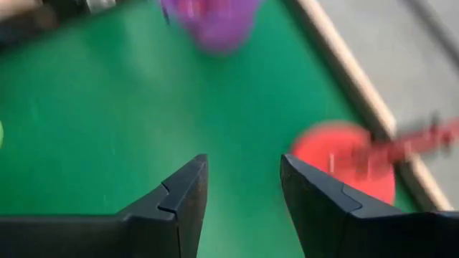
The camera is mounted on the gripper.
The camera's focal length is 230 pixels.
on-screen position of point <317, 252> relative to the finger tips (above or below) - below
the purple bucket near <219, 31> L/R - left
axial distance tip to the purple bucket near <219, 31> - 23.6 centimetres
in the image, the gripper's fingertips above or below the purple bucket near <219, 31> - below
